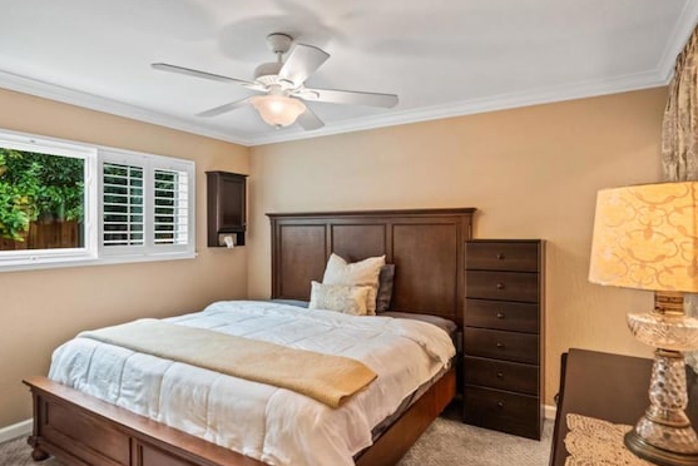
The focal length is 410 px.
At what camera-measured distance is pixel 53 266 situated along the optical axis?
3036 mm

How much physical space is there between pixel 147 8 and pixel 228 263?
299cm

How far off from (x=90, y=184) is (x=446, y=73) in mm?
2928

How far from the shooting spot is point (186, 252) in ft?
13.5

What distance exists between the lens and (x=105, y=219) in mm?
3439

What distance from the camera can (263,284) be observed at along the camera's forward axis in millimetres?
4748

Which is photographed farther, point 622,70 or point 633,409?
point 622,70

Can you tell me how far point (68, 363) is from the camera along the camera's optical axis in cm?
250

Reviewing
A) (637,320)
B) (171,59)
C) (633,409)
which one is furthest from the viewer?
(171,59)

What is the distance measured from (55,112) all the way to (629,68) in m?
4.14

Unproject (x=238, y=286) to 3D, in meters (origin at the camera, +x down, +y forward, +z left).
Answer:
(0.62, 4.74, 1.29)

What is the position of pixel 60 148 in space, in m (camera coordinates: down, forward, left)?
(-0.65, 3.14, 2.24)

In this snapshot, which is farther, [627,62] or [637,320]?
[627,62]

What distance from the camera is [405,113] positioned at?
380 centimetres

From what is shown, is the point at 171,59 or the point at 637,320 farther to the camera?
the point at 171,59

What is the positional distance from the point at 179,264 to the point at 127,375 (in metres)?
1.93

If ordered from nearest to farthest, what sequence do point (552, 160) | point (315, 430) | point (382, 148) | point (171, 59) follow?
1. point (315, 430)
2. point (171, 59)
3. point (552, 160)
4. point (382, 148)

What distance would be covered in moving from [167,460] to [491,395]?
2235 millimetres

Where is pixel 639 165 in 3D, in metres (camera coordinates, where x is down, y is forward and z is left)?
(-0.48, 3.04, -2.07)

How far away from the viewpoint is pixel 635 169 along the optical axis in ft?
10.00

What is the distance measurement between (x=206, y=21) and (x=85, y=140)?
5.99 feet

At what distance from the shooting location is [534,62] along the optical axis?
9.06ft

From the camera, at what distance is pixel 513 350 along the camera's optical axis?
3.00 metres
